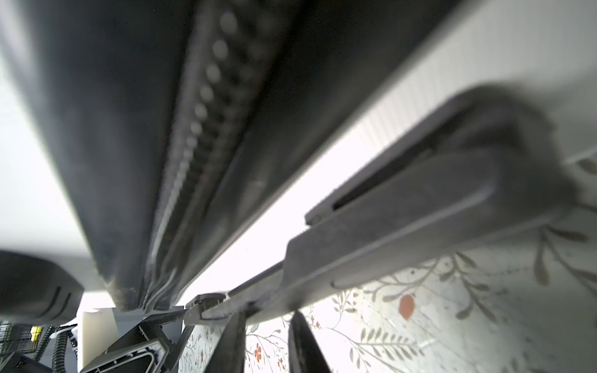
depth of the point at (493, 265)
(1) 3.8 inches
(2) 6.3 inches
(1)

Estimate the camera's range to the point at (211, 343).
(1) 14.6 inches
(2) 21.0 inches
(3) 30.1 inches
(1)

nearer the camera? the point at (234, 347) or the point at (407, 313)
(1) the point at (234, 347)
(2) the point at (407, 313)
(1)

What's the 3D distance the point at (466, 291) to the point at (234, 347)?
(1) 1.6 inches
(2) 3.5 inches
(2)

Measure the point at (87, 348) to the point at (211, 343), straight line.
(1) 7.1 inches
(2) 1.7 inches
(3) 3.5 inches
(1)

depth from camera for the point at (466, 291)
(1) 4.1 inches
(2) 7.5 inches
(1)

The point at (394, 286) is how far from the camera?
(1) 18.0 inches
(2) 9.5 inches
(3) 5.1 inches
(3)

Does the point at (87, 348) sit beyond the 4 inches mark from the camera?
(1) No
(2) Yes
(2)

